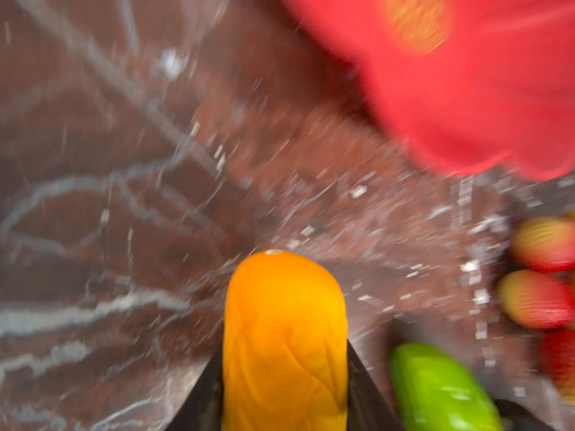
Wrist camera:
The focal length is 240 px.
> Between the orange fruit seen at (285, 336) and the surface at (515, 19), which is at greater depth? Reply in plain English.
The surface at (515, 19) sits farther back.
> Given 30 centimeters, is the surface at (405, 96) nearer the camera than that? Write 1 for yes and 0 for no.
1
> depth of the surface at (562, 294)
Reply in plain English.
Depth: 16.1 centimeters.
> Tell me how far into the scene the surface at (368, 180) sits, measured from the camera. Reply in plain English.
Roughly 15.8 centimeters from the viewpoint.
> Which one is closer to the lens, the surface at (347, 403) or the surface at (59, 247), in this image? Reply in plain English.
It looks like the surface at (347, 403) is nearer.
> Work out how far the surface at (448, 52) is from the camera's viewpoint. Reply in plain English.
About 18.0 centimeters from the camera.
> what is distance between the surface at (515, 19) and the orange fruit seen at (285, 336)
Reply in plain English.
Around 26.6 centimeters.
